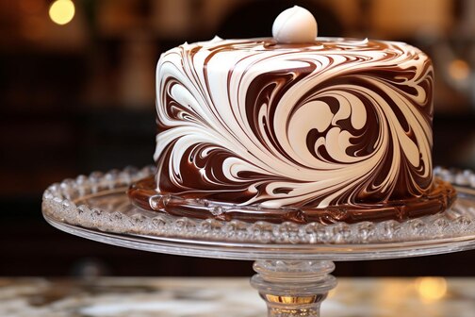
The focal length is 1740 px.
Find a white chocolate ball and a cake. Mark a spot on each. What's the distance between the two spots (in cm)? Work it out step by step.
White chocolate ball: pixel (295, 26), depth ≈ 110.7 cm
Cake: pixel (293, 128), depth ≈ 105.9 cm
Difference in the image plane ≈ 6.6 cm
Depth difference = 110.7 - 105.9 = 4.8 cm
Total distance = √(difference in the image plane² + depth difference²) = √(6.6² + 4.8²) = 8.2 cm
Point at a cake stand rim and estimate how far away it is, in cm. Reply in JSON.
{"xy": [291, 248], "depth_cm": 97.8}
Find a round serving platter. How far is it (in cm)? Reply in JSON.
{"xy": [261, 239], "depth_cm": 98.5}
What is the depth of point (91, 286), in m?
1.294
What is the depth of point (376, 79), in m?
1.077
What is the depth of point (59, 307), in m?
1.231
